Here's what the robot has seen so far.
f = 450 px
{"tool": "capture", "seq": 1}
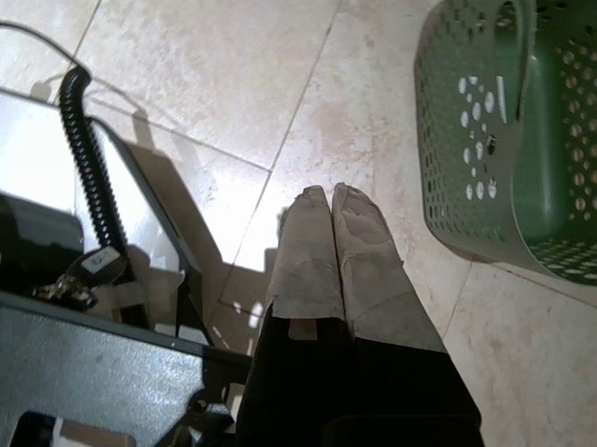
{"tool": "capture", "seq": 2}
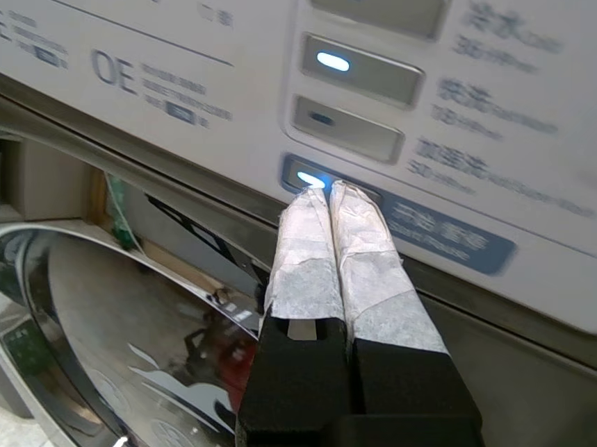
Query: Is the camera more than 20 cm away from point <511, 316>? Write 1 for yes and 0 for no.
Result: 0
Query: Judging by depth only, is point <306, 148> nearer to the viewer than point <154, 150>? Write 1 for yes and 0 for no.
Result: 1
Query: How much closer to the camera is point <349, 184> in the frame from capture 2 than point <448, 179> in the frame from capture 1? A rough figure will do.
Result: 41 cm.
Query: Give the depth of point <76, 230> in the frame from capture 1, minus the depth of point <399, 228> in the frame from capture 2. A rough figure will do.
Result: 27 cm.
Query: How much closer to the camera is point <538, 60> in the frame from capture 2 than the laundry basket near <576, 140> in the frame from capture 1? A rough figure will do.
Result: 55 cm.
